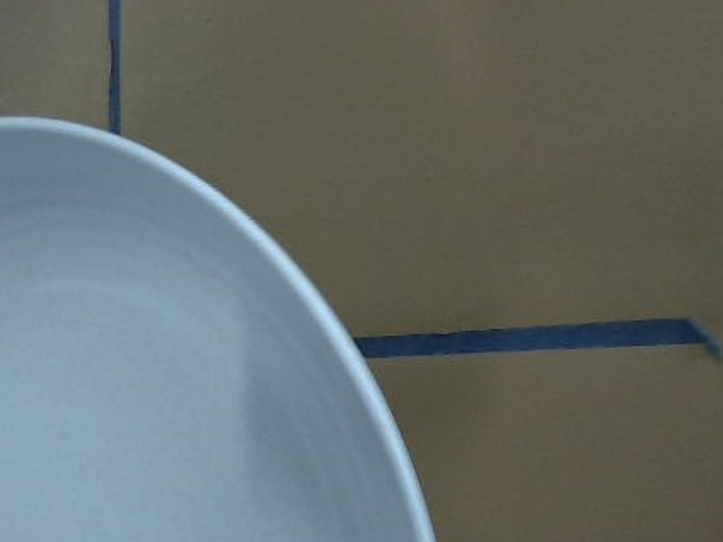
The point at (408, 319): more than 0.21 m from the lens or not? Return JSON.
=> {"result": true}
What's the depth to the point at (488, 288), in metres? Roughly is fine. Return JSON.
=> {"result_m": 0.34}
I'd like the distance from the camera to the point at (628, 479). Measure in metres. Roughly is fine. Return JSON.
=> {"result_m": 0.31}
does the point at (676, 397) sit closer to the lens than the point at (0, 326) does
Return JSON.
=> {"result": false}
